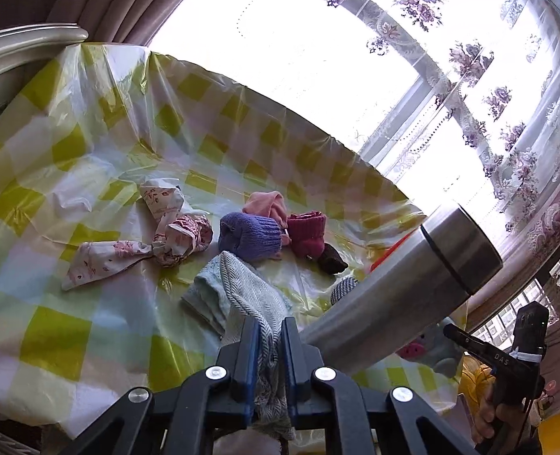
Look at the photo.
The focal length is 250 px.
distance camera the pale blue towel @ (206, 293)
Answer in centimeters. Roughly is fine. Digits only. 23
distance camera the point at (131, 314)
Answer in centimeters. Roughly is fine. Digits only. 18
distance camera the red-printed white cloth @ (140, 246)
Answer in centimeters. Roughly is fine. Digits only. 23
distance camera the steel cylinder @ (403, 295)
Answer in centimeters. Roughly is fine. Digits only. 14
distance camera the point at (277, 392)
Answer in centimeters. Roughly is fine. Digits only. 10
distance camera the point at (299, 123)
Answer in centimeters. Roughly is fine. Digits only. 58
